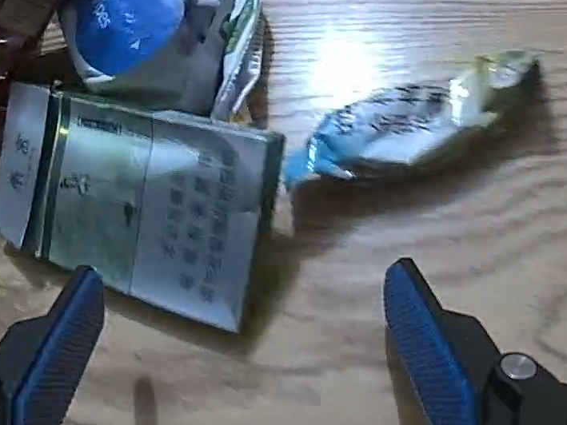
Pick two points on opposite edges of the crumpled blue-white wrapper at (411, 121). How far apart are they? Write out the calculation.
True size ≈ 2.5 cm
Opposite edges: (400, 85), (426, 164)
Size in pixels = sqrt((426 - 400)^2 + (164 - 85)^2) = 83 px
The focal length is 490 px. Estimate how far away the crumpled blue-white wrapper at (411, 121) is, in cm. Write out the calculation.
Depth = focal length * true size / size in pixels = 490 * 2.5 / 83 = 14.8 cm
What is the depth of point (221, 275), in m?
0.130
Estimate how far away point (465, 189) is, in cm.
14.1
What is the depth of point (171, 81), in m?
0.155
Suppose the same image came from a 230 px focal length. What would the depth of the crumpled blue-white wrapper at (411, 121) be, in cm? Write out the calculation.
Depth = focal length * true size / size in pixels = 230 * 2.5 / 83 = 6.9 cm
